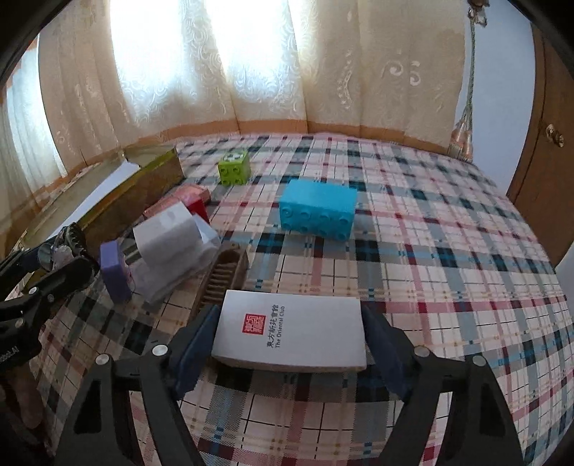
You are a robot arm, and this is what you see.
Operator: Is it the case that the spot at [127, 314] lies farther from the camera than the spot at [202, 196]?
Robot: no
Operator: Looking at this photo, what's the depth of the spot at [392, 399], in centimetres?
Robot: 9.7 cm
Operator: Estimate the distance between the camera and the spot at [264, 172]. Use centimetres.
Robot: 28.2 cm
Operator: What is the depth value of the spot at [274, 195], in centimetres?
Robot: 24.0 cm
Operator: If I'm looking through this camera, how far away is the spot at [122, 218], in centimetres?
Robot: 20.7 cm
Operator: From where this photo was taken, how far away is the spot at [467, 152], in centimetres?
Robot: 35.7 cm
Operator: I want to know how far the spot at [467, 152] is from the spot at [122, 218]. Use centimetres.
Robot: 66.4 cm
